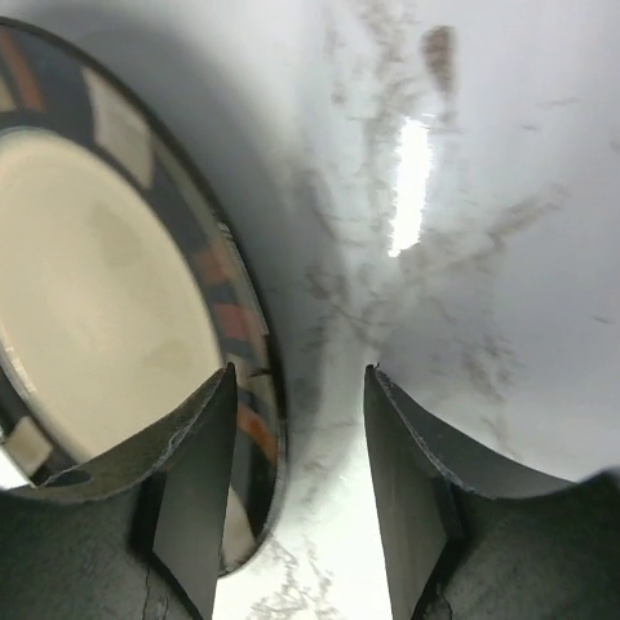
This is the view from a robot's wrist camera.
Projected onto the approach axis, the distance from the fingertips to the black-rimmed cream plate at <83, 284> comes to 5.8 centimeters.
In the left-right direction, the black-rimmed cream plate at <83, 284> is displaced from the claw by 8.7 centimeters left.
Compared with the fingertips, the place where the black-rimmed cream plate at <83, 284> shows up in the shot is higher.
